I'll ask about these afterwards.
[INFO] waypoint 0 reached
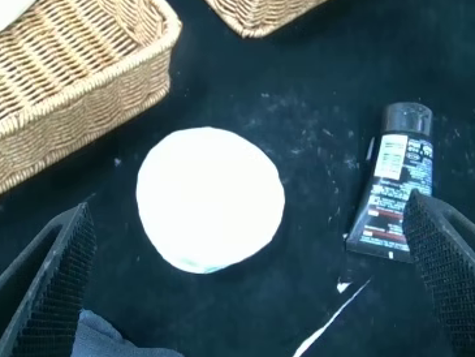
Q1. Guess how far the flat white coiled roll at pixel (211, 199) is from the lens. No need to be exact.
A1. ~29 centimetres

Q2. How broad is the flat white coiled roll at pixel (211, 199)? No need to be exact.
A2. ~10 centimetres

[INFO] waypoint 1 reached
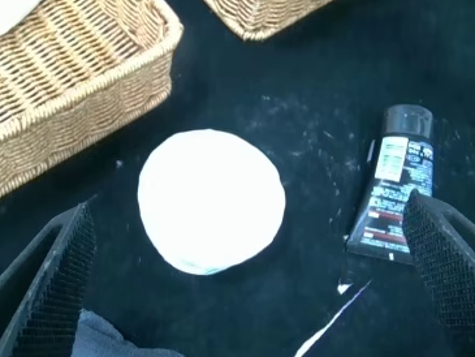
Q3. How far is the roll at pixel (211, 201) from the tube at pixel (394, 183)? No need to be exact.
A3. ~16 centimetres

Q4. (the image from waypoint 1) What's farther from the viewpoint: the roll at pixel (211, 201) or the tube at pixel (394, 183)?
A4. the tube

